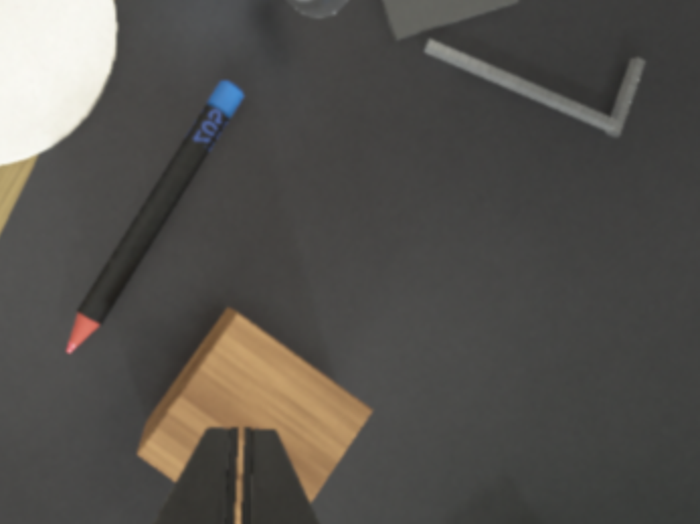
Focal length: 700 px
(1) The hex key: lateral and vertical shift needed to align the TCP in centimeters?
Solution: Right 11.1 centimeters, up 3.3 centimeters.
(2) The point at column 336, row 39: lateral and vertical shift needed to align the TCP in centimeters?
Solution: Right 3.2 centimeters, up 5.2 centimeters.
(3) Would the gripper have to move left or right to meet the pen?
Solution: Left.
(4) Is the hex key beyond where the jaws end up after a 33 centimeters advance along their pointing direction?
Solution: Nope.
(5) Is the block at column 257, row 399 left or right of the gripper, and by how much in centimeters?
Solution: Right 0.3 centimeters.
